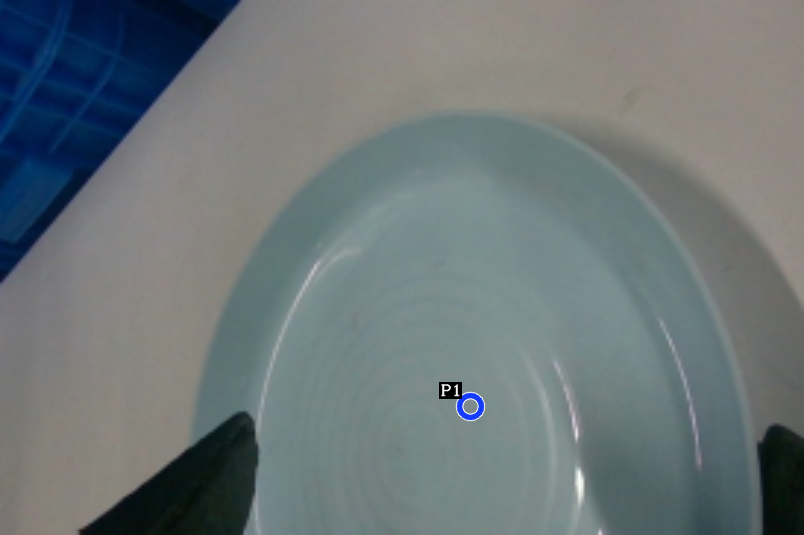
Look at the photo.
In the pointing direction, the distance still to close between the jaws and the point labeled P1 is 4.4 centimetres.
